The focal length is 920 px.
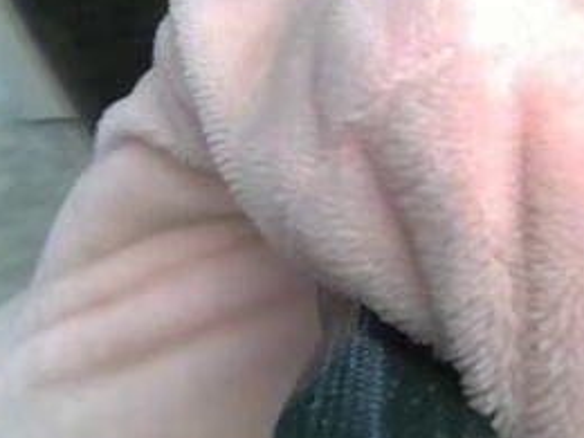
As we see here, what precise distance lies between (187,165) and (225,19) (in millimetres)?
33

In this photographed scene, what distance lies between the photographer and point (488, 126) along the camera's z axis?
0.060 metres

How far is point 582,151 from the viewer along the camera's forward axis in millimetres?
59

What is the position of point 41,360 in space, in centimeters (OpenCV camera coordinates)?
(-3.4, 1.9, 13.5)

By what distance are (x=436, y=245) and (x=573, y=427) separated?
0.015 m

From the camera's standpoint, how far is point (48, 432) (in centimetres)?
13.4

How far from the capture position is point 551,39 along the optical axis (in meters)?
0.062

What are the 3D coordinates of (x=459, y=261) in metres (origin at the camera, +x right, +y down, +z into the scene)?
(0.011, 0.003, 0.059)

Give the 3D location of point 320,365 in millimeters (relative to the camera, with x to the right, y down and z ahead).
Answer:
(2, 10, 66)

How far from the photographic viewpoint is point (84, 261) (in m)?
0.136

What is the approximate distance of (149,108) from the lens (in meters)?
0.123

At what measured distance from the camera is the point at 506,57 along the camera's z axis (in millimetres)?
61

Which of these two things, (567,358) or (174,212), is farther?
(174,212)

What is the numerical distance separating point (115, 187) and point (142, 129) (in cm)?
1.1

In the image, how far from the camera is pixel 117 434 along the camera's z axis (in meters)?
0.129

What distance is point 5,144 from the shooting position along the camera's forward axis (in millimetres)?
676

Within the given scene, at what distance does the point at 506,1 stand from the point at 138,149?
0.238 feet

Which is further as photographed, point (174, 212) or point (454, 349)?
point (174, 212)

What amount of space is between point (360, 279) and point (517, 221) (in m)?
0.012
